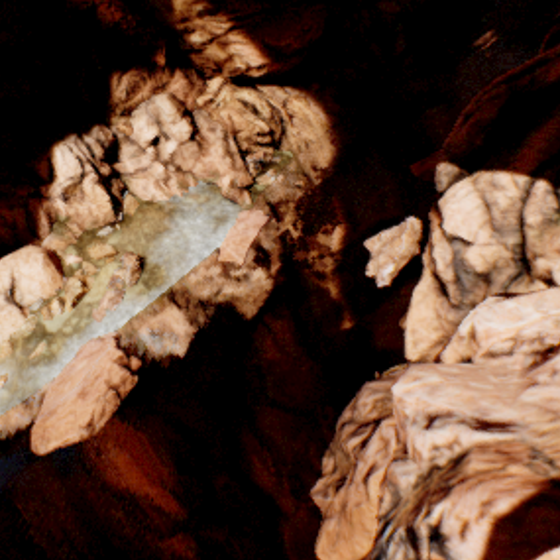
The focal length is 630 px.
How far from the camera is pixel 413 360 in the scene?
1394 cm

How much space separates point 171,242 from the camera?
92.2 ft

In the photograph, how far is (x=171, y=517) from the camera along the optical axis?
16552 mm

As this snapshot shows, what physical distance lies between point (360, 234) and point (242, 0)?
13561 mm

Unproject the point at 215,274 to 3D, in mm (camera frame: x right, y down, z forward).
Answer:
(-2790, -328, 25779)

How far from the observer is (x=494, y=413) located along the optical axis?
927 centimetres

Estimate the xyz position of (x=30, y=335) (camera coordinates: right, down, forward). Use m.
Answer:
(-10.74, 2.37, 25.96)

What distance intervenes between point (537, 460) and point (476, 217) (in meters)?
5.28

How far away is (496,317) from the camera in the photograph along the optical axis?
455 inches

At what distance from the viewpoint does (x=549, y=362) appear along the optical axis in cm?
1014

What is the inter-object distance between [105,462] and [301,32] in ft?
70.5

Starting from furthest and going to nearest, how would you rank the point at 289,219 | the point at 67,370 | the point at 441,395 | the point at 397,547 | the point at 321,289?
1. the point at 289,219
2. the point at 67,370
3. the point at 321,289
4. the point at 441,395
5. the point at 397,547

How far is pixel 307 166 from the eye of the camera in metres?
30.6

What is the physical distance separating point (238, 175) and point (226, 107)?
379 centimetres

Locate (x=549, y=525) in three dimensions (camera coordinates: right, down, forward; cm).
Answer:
(242, 225, 711)

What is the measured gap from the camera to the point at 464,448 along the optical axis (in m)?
8.84

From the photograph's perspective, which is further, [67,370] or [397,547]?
[67,370]

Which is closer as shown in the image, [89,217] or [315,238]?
[315,238]

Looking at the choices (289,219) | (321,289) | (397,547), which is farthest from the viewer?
(289,219)

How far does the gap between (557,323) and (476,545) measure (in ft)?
15.4

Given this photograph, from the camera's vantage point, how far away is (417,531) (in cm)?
809

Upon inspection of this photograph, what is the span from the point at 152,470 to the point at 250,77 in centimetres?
2061

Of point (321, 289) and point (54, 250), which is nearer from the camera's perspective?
point (321, 289)
